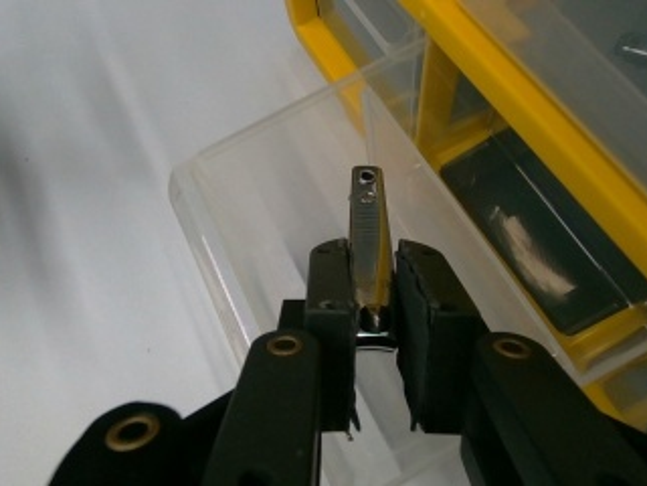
| 3D distance between point column 516, row 221 and point column 98, row 325 (millimetres) | 230 |
| point column 162, row 262 depth (millimetres) | 252 |
| estimated depth of point column 104, row 381 (millimetres) | 231 |
| camera-to-point column 98, row 325 distance (millimetres) | 243 |
